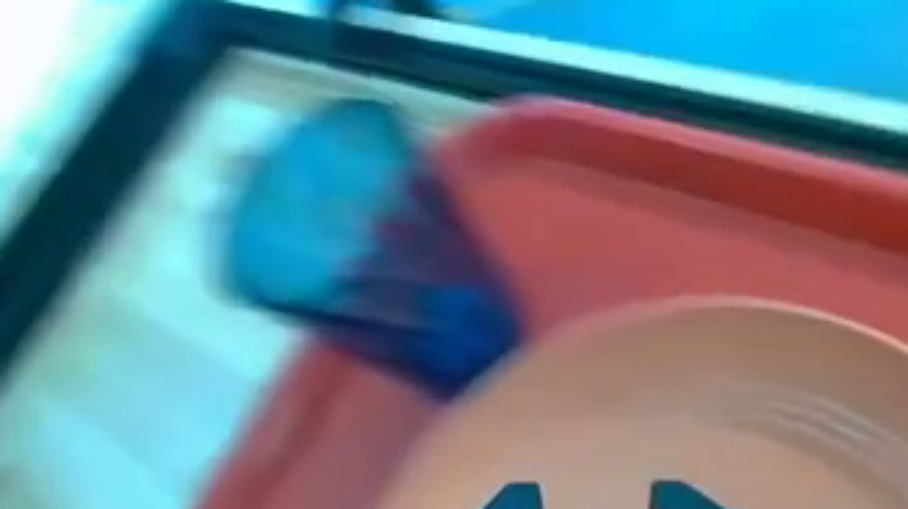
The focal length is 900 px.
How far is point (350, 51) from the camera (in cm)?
53.4
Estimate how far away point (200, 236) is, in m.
0.54
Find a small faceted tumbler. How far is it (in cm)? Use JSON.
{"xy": [358, 255], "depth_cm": 30.1}
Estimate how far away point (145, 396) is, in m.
0.50
